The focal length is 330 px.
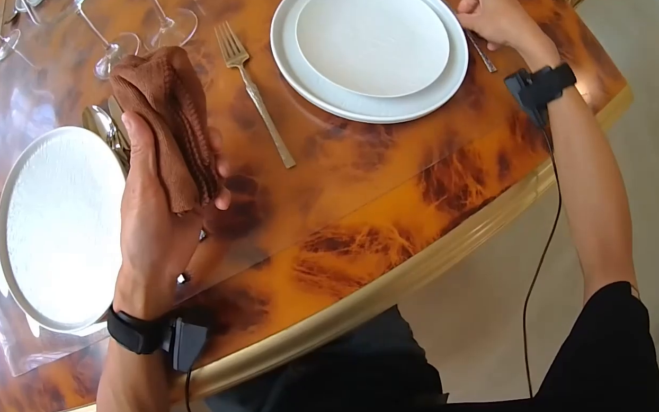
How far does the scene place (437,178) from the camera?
0.328 m

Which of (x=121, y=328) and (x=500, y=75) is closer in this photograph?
(x=121, y=328)

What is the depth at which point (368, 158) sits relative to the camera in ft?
1.079

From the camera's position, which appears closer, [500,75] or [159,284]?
[159,284]

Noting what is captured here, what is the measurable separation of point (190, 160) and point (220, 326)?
166 millimetres

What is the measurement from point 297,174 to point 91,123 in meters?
0.257

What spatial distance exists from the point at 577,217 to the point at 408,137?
204 millimetres

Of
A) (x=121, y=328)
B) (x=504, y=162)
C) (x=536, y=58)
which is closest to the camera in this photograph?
(x=121, y=328)

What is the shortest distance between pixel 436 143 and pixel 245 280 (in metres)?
0.243

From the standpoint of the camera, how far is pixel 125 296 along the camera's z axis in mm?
214

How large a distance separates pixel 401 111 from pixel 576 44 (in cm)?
39.3

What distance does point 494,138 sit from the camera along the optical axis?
0.340 meters

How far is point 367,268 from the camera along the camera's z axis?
310 millimetres

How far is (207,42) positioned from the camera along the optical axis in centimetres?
34.8

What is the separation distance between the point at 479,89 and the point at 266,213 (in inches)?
11.41

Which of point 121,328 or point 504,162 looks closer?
point 121,328

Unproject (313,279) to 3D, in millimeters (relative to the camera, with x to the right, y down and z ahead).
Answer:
(-15, 70, 307)

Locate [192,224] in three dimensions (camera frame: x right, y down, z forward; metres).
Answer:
(-0.114, 0.016, 0.256)

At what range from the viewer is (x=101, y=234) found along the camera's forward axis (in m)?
0.279

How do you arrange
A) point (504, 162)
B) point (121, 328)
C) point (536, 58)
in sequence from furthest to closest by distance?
point (504, 162)
point (536, 58)
point (121, 328)

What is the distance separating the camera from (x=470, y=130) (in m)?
0.339

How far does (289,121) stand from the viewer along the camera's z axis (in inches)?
13.16

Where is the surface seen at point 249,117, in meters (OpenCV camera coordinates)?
(-0.085, -0.093, 0.329)
